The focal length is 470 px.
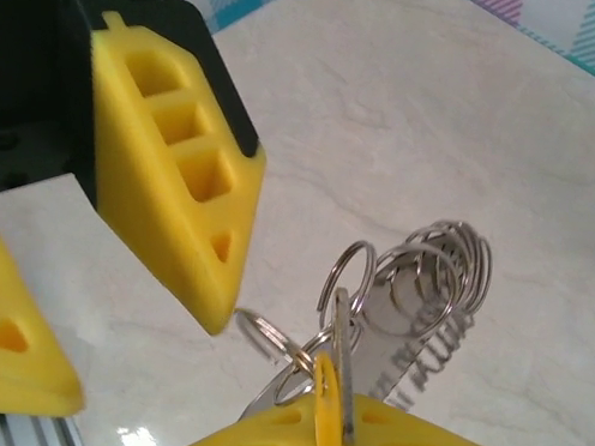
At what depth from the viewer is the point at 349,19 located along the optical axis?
0.697 meters

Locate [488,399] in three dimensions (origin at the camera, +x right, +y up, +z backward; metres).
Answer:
(0.171, -0.158, -0.404)

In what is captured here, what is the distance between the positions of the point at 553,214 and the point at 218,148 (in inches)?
18.78

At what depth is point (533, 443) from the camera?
0.380 metres

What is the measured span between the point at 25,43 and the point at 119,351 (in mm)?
440

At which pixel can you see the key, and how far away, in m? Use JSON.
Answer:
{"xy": [326, 428], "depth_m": 0.063}

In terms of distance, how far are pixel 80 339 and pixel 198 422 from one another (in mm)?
167

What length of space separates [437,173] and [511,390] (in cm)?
24.6

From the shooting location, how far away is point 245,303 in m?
0.497

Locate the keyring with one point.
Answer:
(425,295)

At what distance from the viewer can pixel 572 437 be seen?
1.236 feet

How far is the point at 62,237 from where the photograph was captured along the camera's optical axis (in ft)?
1.929

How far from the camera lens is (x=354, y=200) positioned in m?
0.536

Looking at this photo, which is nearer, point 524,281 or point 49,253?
point 524,281

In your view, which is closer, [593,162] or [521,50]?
[593,162]

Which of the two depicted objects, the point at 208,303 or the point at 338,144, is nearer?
the point at 208,303

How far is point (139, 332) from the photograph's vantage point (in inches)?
19.79

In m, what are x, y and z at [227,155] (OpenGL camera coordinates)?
(-0.015, 0.014, -0.101)

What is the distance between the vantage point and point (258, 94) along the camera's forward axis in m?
0.653
